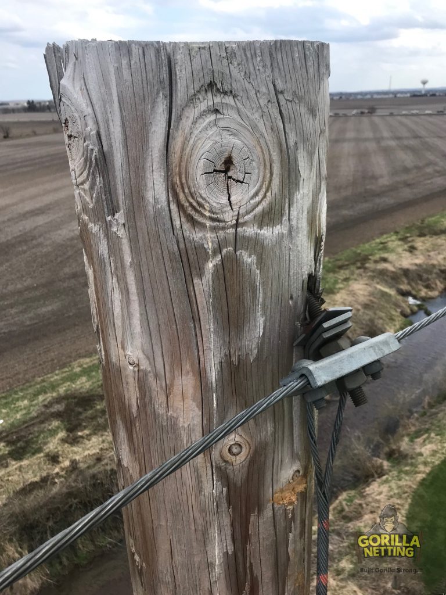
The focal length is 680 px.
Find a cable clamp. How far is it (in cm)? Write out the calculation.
Pixel: (343, 367)
Endpoints: (281, 385), (399, 343)
Span in pixels = √((399 - 281)² + (385 - 343)²) = 125 px
Actual span ≈ 12.5 cm
Distance from the camera = focal length × actual span / span in pixels = 680 × 12.5 / 125 = 68.0 cm
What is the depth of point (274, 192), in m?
0.65
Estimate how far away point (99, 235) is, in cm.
65.8
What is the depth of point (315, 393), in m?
0.68
